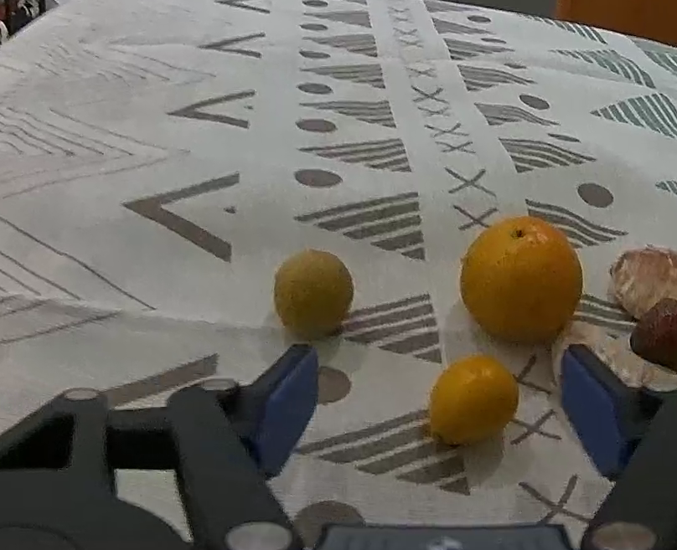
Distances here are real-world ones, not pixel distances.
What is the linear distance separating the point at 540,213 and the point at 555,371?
0.272ft

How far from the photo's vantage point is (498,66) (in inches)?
14.21

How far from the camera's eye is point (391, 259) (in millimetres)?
227

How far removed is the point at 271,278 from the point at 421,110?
0.478ft

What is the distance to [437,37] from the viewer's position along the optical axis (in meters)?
0.394

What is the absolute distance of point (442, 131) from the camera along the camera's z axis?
0.291 meters

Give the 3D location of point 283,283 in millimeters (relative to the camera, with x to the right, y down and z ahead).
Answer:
(-17, 3, 192)

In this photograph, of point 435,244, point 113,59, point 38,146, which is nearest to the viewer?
point 435,244

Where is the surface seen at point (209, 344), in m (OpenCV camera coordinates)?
(-0.041, 0.022, 0.192)

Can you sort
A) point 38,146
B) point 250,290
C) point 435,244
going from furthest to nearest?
point 38,146 > point 435,244 > point 250,290

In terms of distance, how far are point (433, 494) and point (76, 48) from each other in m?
0.323

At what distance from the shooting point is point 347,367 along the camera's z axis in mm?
191

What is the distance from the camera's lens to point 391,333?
0.203m

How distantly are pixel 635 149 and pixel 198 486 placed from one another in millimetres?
306

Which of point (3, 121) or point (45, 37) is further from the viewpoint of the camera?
point (45, 37)

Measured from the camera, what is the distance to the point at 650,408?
9.6cm

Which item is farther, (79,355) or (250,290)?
(250,290)

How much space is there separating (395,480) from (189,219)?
0.121m

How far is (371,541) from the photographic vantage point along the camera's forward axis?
6.0 cm

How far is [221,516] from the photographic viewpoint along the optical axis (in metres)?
0.068

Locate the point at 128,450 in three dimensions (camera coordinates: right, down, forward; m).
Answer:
(-0.035, 0.029, 0.095)

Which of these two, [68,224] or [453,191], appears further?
[453,191]

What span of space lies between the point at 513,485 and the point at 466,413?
0.025 meters
